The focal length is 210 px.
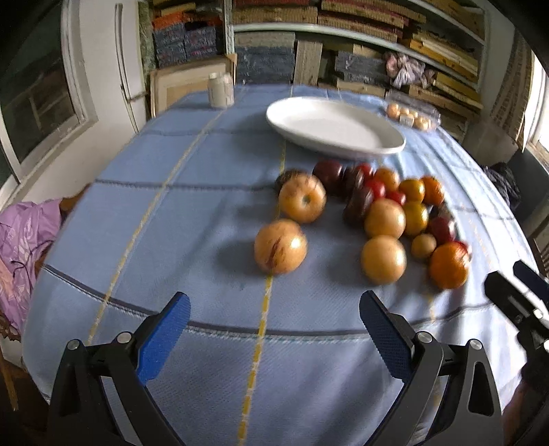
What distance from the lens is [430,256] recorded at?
17.3 cm

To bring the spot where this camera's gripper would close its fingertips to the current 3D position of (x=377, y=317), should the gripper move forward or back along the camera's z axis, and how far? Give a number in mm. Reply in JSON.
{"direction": "back", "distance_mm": 44}

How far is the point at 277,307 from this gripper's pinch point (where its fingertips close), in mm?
38

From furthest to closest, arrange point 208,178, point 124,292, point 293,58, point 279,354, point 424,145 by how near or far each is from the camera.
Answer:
point 293,58, point 424,145, point 208,178, point 124,292, point 279,354

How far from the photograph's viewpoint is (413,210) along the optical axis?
189 mm

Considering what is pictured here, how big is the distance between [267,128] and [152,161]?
212 millimetres

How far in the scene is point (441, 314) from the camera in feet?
0.477

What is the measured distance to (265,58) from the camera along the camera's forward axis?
1.026m

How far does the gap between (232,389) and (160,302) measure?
3.70 inches

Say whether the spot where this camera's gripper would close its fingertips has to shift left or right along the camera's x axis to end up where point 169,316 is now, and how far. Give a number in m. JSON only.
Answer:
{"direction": "left", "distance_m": 0.048}

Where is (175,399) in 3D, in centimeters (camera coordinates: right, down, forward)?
(-7.3, 12.2, 10.6)

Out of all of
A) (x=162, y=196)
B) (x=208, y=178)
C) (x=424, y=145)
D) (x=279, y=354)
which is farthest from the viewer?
(x=424, y=145)

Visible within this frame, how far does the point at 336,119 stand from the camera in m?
0.387

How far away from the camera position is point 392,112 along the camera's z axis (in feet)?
1.479

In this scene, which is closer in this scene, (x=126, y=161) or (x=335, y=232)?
(x=335, y=232)

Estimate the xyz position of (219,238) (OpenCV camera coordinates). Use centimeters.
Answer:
(-5.4, 0.4, 20.1)

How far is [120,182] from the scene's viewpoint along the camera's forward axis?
25.3cm

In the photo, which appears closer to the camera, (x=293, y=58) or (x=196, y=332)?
(x=196, y=332)

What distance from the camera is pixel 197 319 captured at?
0.150 meters

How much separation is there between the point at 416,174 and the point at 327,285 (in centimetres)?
26.6

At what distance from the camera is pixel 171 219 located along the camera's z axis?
21.5 centimetres

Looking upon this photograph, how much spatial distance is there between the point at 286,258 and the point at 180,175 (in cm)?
20.5

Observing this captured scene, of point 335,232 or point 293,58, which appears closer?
point 335,232

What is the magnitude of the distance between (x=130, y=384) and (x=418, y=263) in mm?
240

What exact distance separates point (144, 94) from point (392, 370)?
1789 millimetres

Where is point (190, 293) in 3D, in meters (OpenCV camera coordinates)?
(-0.072, 0.050, 0.164)

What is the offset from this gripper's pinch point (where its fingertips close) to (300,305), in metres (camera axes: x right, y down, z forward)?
(0.020, 0.022, 0.030)
